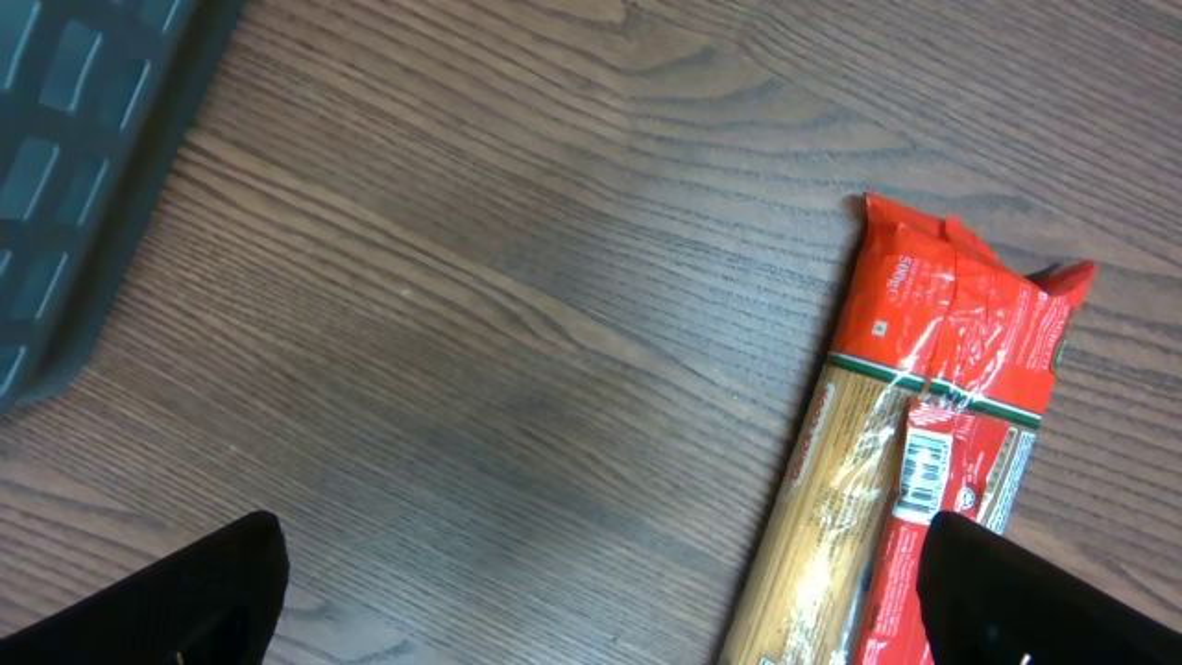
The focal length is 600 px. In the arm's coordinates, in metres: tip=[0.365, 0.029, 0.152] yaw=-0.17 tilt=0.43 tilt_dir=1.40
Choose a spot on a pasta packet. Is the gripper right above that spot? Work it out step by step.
Pasta packet: at (950, 326)
Where the gripper would land: (592, 406)
Error right in the image: about 0.130 m
Error up in the image: about 0.035 m
Image right, in the arm's axes = (cos(yaw), sin(yaw)) = (cos(-0.17), sin(-0.17)) = (0.986, -0.169)
Image up, in the arm's axes = (-sin(yaw), cos(yaw)) = (0.169, 0.986)
Move = error right * image right + error up * image up = 0.130 * (0.986, -0.169) + 0.035 * (0.169, 0.986) = (0.134, 0.013) m
Goal = tip + move = (0.365, 0.029) + (0.134, 0.013) = (0.499, 0.042) m
Length of the move = sqrt(0.134^2 + 0.013^2) = 0.135 m
Lined up (within 0.02 m)? 0.135 >= 0.02, so no
